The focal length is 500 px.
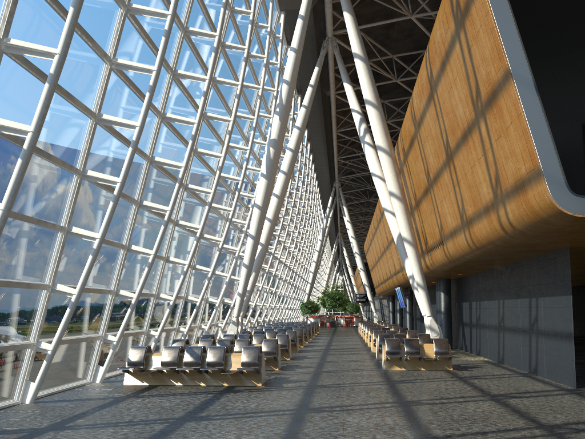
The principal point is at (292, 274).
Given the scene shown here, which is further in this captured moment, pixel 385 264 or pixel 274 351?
pixel 385 264

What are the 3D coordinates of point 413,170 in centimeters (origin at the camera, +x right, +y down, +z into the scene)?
(396, -340, 1652)

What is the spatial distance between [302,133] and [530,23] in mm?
11953

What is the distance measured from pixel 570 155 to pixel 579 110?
4.06ft

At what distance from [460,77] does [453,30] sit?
87cm

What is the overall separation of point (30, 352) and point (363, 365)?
9.39 metres

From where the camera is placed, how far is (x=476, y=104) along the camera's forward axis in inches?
372

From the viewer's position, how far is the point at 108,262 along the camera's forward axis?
11.6m

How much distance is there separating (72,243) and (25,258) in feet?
4.45

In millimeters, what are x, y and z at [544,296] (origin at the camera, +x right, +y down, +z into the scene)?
(6166, 542, 12313)

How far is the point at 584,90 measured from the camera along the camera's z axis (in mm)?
13324

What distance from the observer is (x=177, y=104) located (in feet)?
43.6

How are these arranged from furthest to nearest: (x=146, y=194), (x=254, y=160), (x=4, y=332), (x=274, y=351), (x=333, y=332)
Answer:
(x=333, y=332) → (x=254, y=160) → (x=274, y=351) → (x=146, y=194) → (x=4, y=332)

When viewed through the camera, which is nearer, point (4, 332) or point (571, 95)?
point (4, 332)

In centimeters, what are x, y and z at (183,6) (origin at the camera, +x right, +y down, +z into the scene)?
(-266, -651, 1225)

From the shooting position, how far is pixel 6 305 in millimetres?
8481

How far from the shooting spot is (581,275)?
2013 cm

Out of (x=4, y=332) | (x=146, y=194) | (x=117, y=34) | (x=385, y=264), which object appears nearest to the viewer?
(x=4, y=332)

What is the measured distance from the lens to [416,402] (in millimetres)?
9267

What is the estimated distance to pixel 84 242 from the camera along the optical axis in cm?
1042

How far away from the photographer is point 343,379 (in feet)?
40.7

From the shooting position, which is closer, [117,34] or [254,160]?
[117,34]

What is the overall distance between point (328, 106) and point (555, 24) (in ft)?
68.6
